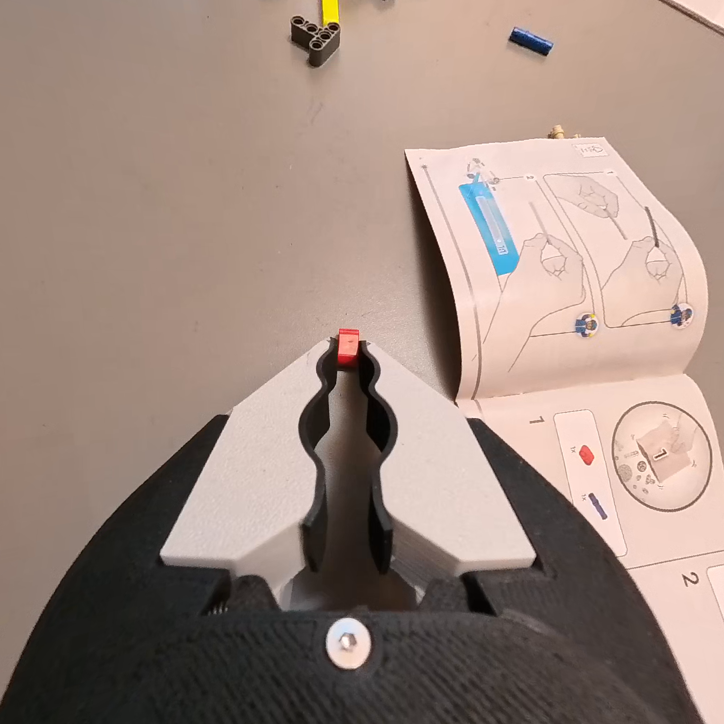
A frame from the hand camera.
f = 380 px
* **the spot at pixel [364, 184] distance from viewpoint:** 18.3cm.
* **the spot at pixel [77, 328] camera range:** 14.3cm.
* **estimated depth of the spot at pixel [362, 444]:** 14.5cm.
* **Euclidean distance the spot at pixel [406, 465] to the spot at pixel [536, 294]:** 10.2cm.
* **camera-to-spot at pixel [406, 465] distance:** 8.1cm.
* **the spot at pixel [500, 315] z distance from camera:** 14.7cm.
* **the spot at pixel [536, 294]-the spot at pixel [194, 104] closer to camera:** The spot at pixel [536, 294].
